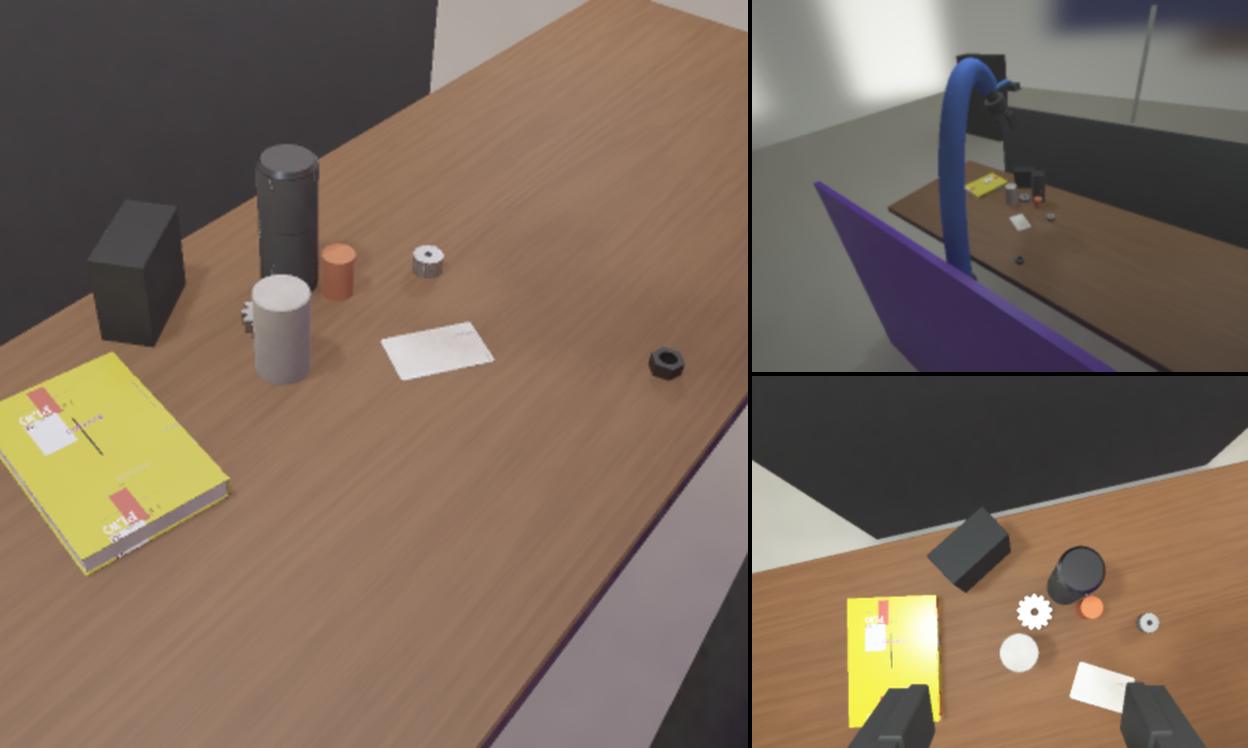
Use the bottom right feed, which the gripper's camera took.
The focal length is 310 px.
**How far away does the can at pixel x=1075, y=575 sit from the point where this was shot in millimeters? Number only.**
317

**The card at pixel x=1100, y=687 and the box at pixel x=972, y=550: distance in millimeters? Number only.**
264

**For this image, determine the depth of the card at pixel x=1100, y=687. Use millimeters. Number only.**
407

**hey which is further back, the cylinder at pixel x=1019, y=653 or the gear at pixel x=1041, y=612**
gear

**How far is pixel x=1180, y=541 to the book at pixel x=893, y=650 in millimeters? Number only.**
451

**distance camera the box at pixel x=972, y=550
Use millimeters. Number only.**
381

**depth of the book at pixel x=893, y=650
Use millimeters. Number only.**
426

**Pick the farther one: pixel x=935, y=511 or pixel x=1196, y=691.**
pixel x=935, y=511

